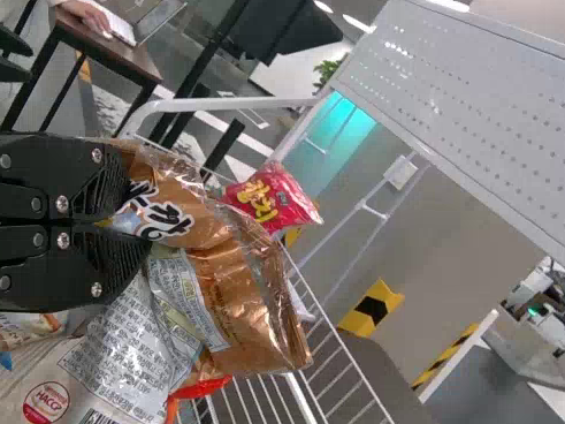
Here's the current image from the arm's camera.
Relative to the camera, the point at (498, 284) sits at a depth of 203.5cm.
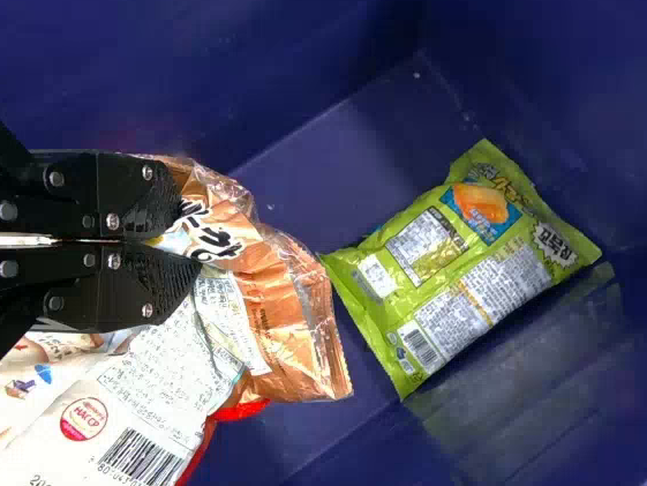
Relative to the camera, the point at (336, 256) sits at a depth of 27.6cm.
